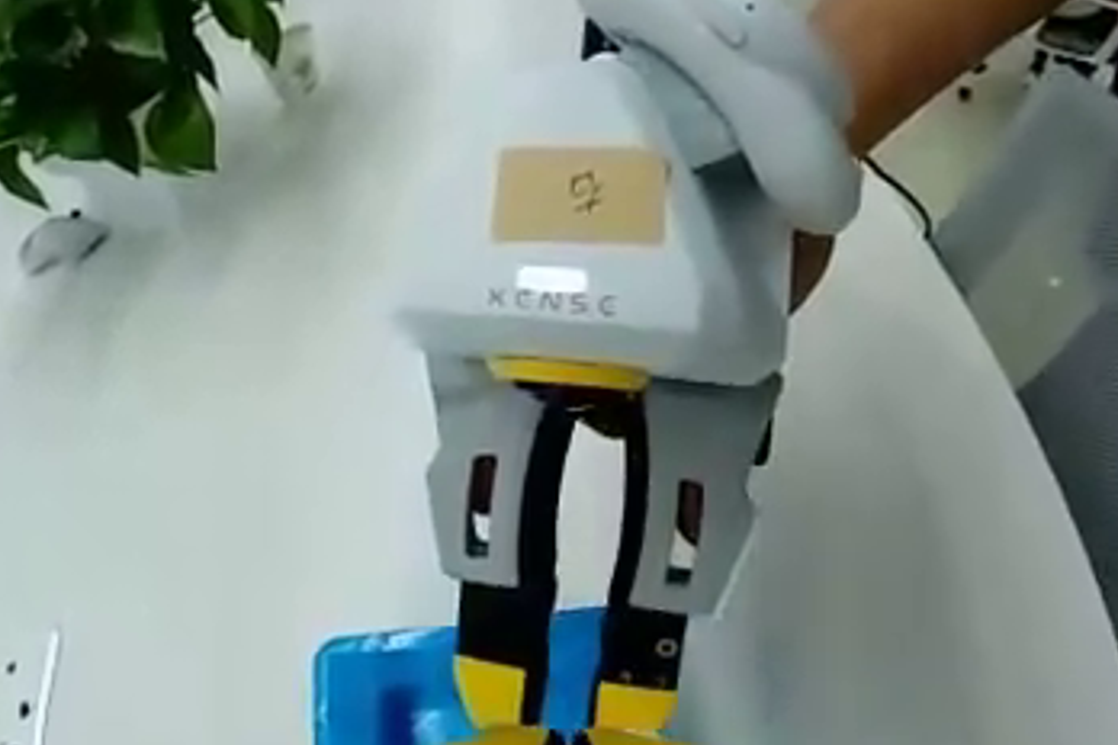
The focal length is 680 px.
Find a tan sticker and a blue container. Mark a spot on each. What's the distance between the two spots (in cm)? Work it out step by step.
Tan sticker: at (560, 194), depth: about 9.6 cm
Blue container: at (390, 708), depth: about 27.1 cm
Offset in the image plane: about 17.5 cm
Depth offset = 27.1 - 9.6 = 17.5 cm
Straight-line distance = sqrt(offset in the image plane^2 + depth offset^2) = sqrt(17.5^2 + 17.5^2) = 24.7 cm
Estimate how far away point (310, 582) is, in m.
0.316
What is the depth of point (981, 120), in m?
1.844
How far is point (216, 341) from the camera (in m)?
0.432
